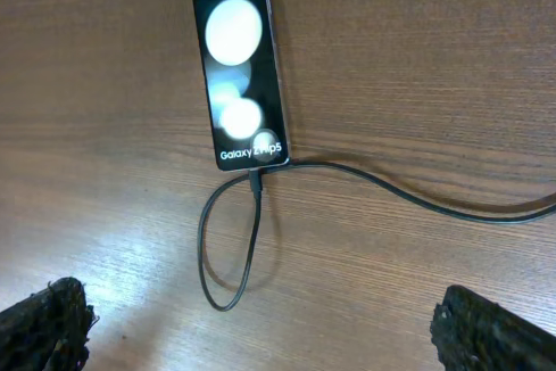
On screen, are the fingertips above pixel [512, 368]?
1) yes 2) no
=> 1) yes
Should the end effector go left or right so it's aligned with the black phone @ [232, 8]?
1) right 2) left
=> 2) left
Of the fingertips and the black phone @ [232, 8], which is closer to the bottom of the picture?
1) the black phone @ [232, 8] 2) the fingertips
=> 2) the fingertips
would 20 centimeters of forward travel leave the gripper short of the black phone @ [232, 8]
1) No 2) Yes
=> 2) Yes
